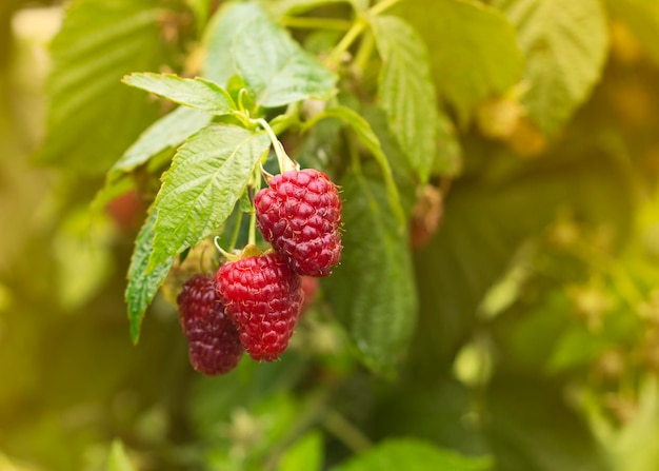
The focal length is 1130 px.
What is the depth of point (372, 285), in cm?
29.5
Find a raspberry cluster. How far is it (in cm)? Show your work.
Position in the image: (266, 278)
Opposite edges: (201, 371), (330, 181)
Size in pixels = √((330 − 201)² + (371 − 181)²) = 230 px
True size ≈ 4.5 cm
Distance = focal length × true size / size in pixels = 1130 × 4.5 / 230 = 22.1 cm
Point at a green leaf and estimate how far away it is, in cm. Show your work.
Position in the image: (373, 277)
Opposite edges: (362, 176), (383, 372)
Size in pixels = √((383 − 362)² + (372 − 176)²) = 197 px
True size ≈ 5.1 cm
Distance = focal length × true size / size in pixels = 1130 × 5.1 / 197 = 29.3 cm
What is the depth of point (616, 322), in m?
0.400
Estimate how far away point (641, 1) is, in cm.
34.3
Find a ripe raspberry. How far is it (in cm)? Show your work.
Position in the image: (302, 220)
Opposite edges: (284, 172), (322, 275)
Size in pixels = √((322 − 284)² + (275 − 172)²) = 110 px
True size ≈ 2.1 cm
Distance = focal length × true size / size in pixels = 1130 × 2.1 / 110 = 21.6 cm
